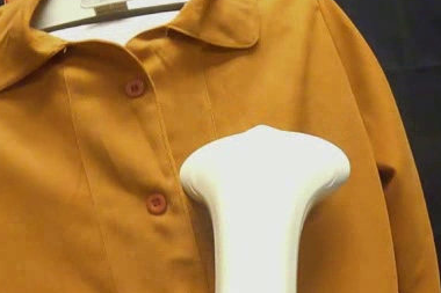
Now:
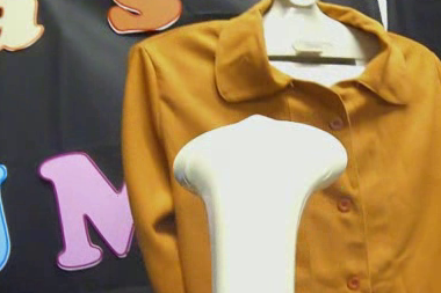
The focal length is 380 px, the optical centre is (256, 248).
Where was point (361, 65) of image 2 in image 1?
[184, 8]
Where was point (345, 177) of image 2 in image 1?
[151, 164]
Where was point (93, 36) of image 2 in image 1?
out of view
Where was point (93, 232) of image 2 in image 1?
out of view
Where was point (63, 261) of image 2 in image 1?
out of view
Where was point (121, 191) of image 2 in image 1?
hidden
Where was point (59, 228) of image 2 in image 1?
out of view
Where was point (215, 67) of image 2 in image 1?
out of view
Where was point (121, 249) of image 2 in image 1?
hidden
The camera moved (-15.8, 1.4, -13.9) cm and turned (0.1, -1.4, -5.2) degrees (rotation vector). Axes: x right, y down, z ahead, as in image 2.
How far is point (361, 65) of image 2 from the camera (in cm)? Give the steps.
Match in image 1: (184, 8)
Lens distortion: too large to triangulate
Estimated depth ≈ 39.4 cm
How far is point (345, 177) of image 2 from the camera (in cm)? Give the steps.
Match in image 1: (151, 164)
Lens distortion: too large to triangulate
Estimated depth ≈ 39.7 cm
